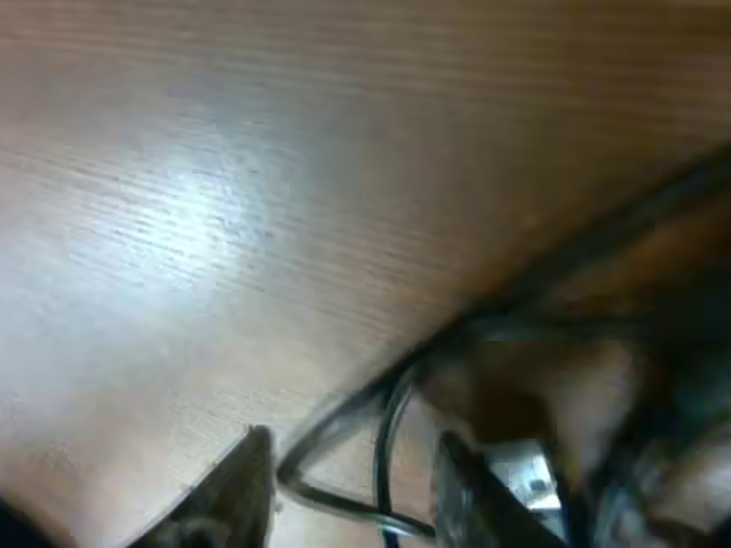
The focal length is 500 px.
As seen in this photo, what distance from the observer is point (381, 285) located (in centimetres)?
9.3

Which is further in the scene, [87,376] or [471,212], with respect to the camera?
[87,376]

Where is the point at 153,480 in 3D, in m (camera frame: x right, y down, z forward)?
(-0.080, 0.078, 0.184)

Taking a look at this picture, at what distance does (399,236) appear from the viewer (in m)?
0.086

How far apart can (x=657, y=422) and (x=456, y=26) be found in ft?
0.222

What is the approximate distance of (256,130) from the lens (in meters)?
0.091

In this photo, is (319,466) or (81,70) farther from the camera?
(319,466)

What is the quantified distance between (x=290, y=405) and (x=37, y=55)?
10.1cm

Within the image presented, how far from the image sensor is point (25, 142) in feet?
0.418

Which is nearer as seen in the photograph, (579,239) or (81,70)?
(579,239)

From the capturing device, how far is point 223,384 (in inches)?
5.23

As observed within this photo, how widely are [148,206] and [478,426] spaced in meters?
0.088

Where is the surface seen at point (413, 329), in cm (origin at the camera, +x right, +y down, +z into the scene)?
(0.9, 1.1, 9.4)

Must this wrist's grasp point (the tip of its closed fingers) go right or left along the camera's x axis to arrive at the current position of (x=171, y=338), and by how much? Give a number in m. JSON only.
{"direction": "left", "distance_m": 0.052}

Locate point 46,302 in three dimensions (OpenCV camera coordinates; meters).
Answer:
(-0.106, 0.009, 0.161)

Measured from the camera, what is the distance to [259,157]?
9.3 centimetres

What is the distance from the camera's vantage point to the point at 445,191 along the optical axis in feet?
0.258

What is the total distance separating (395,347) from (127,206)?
0.242 feet

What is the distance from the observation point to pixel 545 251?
0.076 metres

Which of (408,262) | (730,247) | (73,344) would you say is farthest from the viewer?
(73,344)

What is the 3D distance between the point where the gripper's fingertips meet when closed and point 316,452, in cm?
3.5

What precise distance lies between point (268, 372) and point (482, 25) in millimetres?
89

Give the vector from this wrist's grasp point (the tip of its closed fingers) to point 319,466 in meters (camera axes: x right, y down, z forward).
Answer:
(-0.011, 0.016, 0.034)

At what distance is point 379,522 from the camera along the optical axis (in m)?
0.126

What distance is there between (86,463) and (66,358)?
66 mm

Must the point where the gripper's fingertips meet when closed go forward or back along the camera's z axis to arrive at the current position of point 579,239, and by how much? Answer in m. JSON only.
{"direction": "back", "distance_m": 0.022}

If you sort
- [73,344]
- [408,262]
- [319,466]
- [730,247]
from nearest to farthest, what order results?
[730,247]
[408,262]
[319,466]
[73,344]
